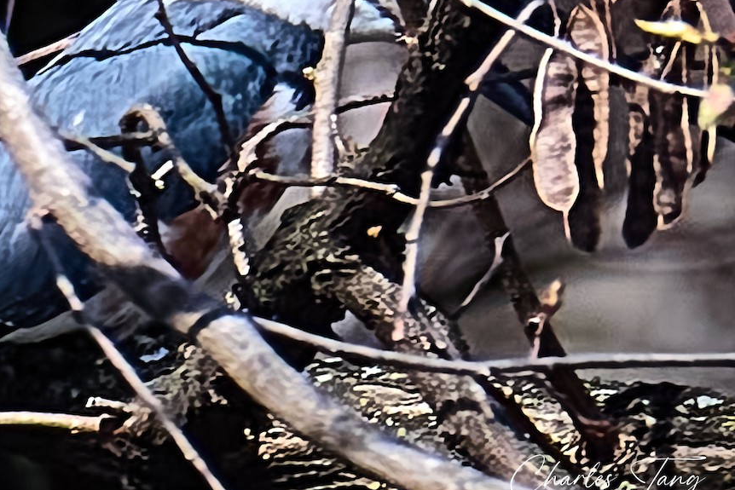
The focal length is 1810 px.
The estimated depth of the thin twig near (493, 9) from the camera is 635 mm.
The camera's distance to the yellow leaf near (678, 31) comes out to 530 mm.
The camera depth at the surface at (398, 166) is 787 mm.
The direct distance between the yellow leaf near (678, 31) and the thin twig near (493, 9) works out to 113 mm.
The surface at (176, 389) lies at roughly 843 mm from the camera.
